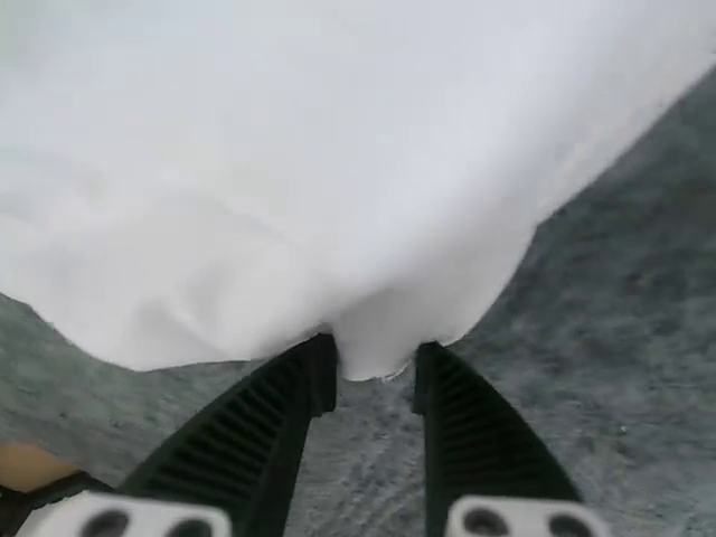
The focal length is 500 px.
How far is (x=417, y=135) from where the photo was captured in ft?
0.302

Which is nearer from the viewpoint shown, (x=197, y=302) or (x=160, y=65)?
(x=160, y=65)

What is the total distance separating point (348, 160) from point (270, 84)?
1.9cm

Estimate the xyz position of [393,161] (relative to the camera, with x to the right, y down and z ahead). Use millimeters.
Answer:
(4, -20, 94)

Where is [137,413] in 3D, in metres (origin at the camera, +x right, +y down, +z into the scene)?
(-0.071, 0.044, 0.155)

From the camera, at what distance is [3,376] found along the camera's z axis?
0.527 feet

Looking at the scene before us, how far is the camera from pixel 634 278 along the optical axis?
99 millimetres

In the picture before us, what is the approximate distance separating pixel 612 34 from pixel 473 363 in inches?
2.86

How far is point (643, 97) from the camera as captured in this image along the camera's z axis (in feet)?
0.260

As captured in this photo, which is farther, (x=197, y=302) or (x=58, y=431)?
(x=58, y=431)

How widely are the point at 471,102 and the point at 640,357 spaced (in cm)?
6.8

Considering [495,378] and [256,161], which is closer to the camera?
[256,161]

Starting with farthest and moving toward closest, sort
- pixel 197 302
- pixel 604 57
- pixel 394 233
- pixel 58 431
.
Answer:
pixel 58 431, pixel 197 302, pixel 394 233, pixel 604 57

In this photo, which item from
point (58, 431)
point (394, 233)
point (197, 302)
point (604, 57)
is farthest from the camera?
point (58, 431)

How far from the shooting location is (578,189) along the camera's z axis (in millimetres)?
90

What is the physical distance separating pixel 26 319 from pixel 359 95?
0.115 metres

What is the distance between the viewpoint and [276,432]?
0.314ft

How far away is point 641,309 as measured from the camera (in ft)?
0.338

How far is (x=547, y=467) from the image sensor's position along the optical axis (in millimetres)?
86

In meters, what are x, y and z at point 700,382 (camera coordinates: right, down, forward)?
(0.073, 0.025, 0.112)

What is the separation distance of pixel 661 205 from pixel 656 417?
59 mm

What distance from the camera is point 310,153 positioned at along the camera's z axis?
0.097 meters

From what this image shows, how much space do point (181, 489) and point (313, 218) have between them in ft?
0.175
